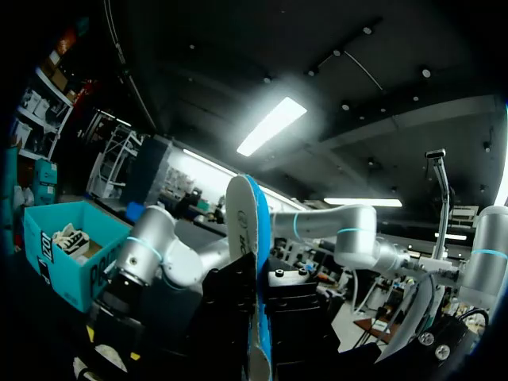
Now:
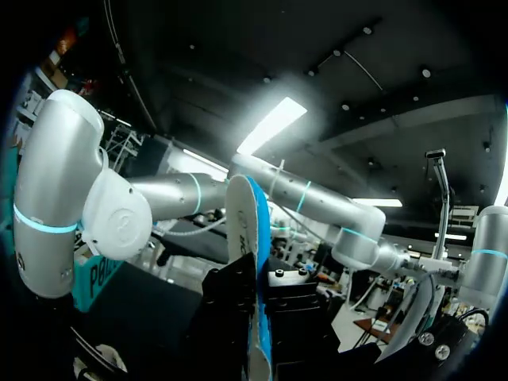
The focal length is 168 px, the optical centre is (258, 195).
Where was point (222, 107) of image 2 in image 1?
[222, 107]
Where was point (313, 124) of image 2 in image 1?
[312, 124]
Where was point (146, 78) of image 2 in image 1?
[146, 78]
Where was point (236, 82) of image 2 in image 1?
[236, 82]
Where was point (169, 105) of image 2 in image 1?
[169, 106]
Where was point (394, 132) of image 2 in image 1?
[394, 132]
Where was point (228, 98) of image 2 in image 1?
[229, 98]
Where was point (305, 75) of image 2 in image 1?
[305, 75]
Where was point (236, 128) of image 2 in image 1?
[236, 129]
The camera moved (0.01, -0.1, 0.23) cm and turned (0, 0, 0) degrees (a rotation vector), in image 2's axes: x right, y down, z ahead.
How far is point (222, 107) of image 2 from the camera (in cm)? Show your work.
Match in image 1: (222, 107)
Lens distortion: too large to triangulate
Depth by eye ~ 278.9 cm
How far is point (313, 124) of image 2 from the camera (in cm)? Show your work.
Match in image 1: (312, 124)
Lens distortion: too large to triangulate
Depth by eye ~ 242.0 cm
